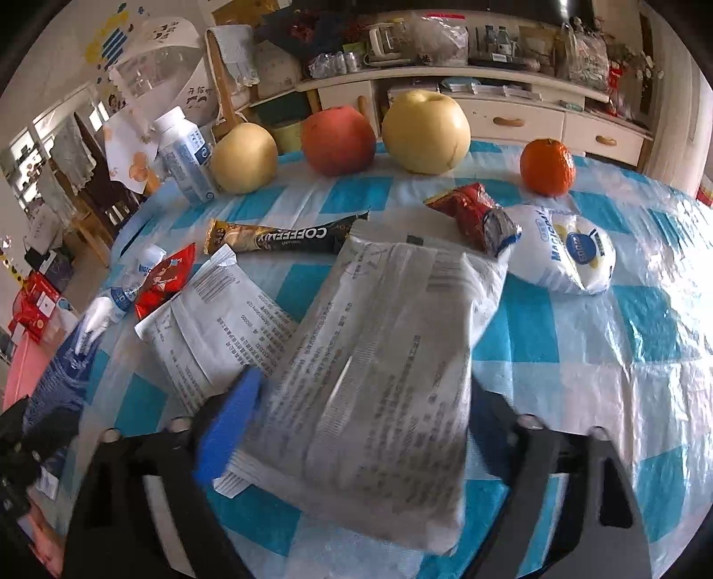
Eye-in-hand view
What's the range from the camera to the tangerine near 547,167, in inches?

6.4 inches.

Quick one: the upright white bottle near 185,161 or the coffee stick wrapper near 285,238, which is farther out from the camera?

The upright white bottle.

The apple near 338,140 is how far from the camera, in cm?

21.7 centimeters.

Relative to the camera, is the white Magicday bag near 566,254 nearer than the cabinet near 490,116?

Yes.

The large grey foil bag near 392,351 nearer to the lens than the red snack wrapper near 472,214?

Yes.

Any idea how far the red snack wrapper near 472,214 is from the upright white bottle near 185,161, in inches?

12.1 inches.

